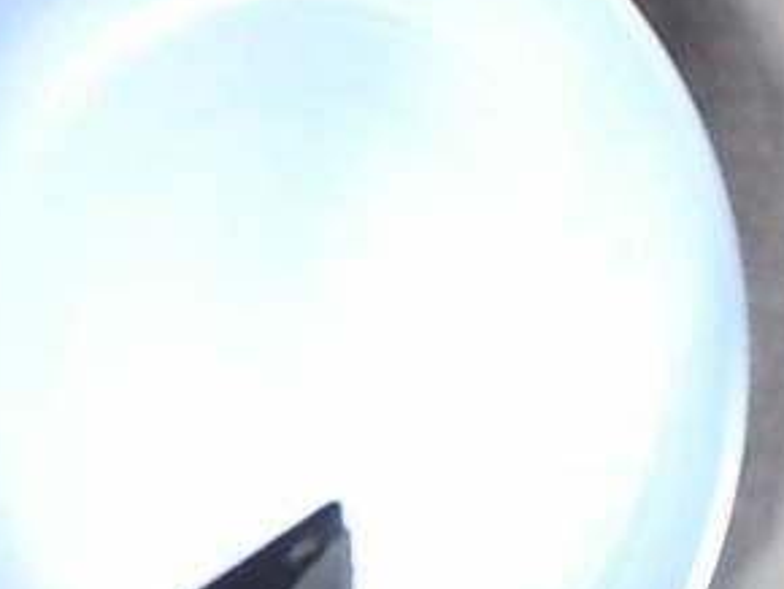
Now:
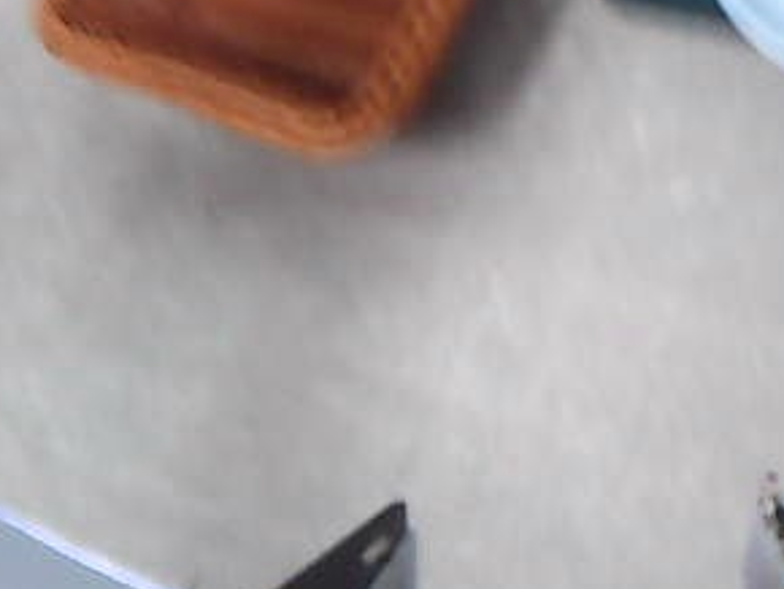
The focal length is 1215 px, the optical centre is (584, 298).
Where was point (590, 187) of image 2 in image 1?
out of view
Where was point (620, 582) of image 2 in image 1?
out of view
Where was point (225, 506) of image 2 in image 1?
out of view
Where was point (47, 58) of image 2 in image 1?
out of view
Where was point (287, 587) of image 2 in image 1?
on the gripper
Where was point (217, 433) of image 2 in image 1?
out of view
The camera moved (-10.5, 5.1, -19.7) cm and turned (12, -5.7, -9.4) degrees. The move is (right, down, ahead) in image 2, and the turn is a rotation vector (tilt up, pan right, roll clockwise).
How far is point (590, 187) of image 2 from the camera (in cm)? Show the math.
Match in image 1: out of view, so can't triangulate
Depth ≈ 48.2 cm
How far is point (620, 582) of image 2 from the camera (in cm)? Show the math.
Match in image 1: out of view, so can't triangulate
Depth ≈ 43.5 cm
